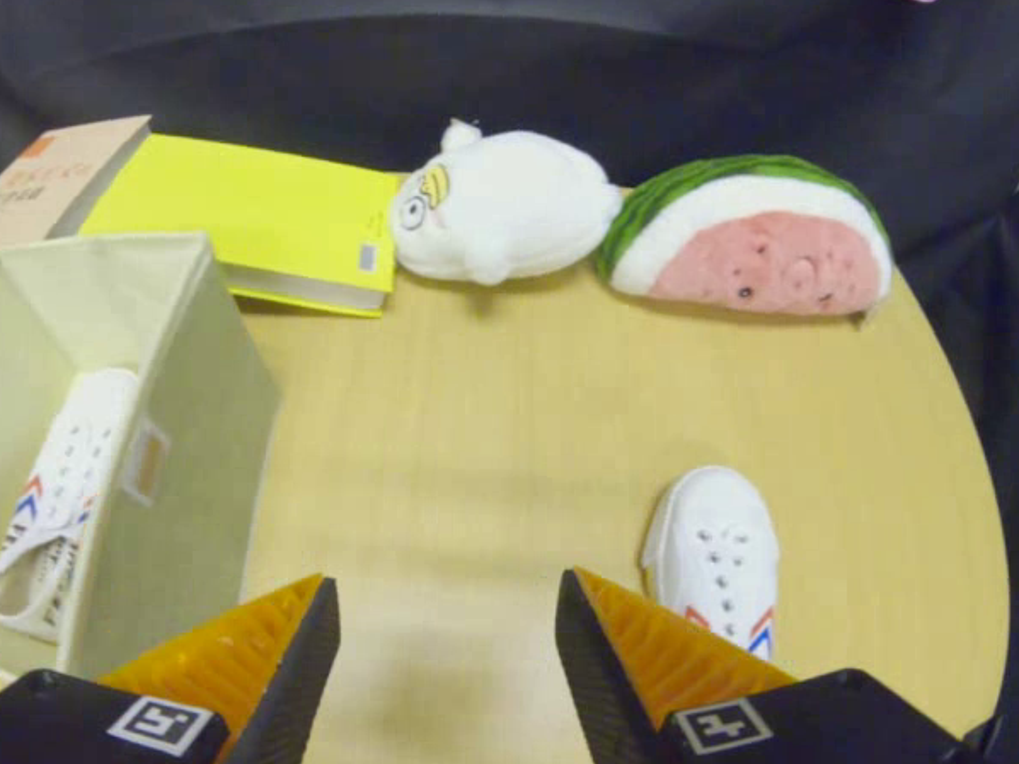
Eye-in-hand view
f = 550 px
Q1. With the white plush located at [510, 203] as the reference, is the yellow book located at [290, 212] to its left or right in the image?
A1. left

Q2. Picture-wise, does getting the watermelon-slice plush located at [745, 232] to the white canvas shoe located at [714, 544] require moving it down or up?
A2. down

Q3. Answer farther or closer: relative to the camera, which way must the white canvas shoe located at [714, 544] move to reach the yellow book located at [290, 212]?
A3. farther

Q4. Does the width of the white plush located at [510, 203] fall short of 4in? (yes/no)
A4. no

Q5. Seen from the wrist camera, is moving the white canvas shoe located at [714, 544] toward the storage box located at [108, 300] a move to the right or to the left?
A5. left

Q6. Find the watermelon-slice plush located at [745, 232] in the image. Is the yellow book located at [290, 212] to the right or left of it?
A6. left

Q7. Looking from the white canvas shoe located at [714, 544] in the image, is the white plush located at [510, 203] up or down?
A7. up

